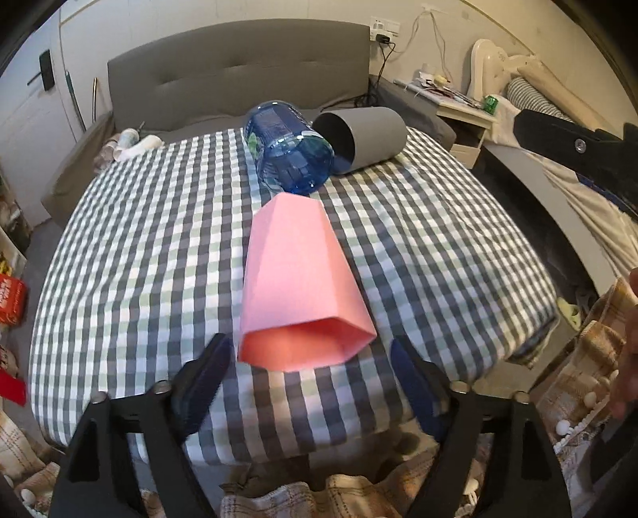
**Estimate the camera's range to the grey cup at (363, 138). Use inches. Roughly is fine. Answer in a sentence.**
From the viewpoint of this photo, the grey cup at (363, 138) is 8 in away.

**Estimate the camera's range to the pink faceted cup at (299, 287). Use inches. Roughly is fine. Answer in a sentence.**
From the viewpoint of this photo, the pink faceted cup at (299, 287) is 4 in away.

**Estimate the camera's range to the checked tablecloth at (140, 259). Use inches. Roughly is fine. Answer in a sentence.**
From the viewpoint of this photo, the checked tablecloth at (140, 259) is 7 in away.

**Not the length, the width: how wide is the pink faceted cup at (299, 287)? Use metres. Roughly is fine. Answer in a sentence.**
The real width of the pink faceted cup at (299, 287) is roughly 0.06 m.

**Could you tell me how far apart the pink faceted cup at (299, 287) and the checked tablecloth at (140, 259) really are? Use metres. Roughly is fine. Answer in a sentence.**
Between the pink faceted cup at (299, 287) and the checked tablecloth at (140, 259), the distance is 0.16 m.

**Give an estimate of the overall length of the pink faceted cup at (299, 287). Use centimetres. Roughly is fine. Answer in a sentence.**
The true length of the pink faceted cup at (299, 287), not its pixel size, is 10 cm.

